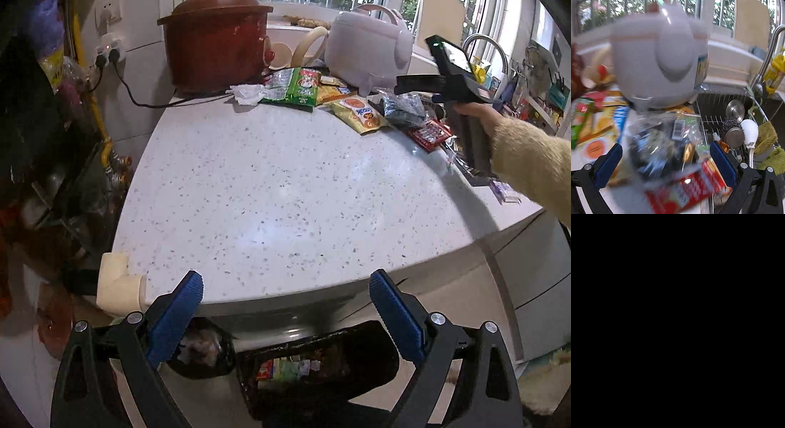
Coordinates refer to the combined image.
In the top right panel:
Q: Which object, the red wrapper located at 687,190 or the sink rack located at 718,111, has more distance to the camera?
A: The sink rack.
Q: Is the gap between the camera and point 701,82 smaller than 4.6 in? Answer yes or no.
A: No.
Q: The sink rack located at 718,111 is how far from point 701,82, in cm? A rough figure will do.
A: Roughly 16 cm.
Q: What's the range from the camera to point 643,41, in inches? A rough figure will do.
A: Roughly 5 in.
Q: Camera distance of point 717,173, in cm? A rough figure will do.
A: Roughly 14 cm.
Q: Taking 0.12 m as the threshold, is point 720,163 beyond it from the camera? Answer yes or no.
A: No.
